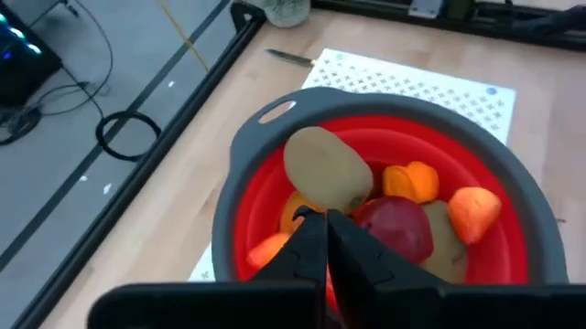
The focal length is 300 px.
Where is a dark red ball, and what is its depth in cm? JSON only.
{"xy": [398, 229], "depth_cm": 16.3}
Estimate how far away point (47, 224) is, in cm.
152.1
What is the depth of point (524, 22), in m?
0.50
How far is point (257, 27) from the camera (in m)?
0.62
